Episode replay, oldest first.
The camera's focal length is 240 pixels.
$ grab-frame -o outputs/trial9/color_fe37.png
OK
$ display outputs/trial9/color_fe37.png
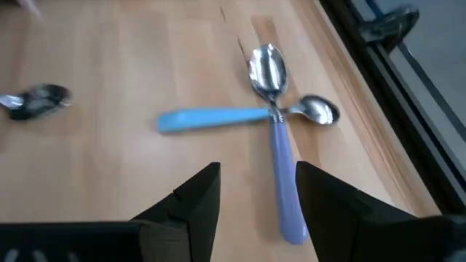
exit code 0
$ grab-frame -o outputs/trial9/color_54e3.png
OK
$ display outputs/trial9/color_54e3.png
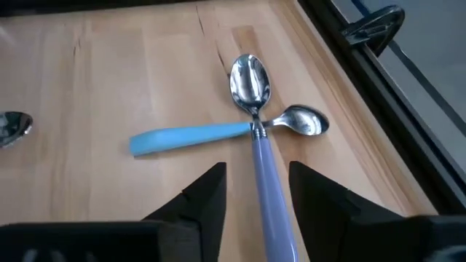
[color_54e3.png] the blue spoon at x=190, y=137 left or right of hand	left
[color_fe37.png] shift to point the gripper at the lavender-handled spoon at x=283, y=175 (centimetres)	right: 2 and down: 3
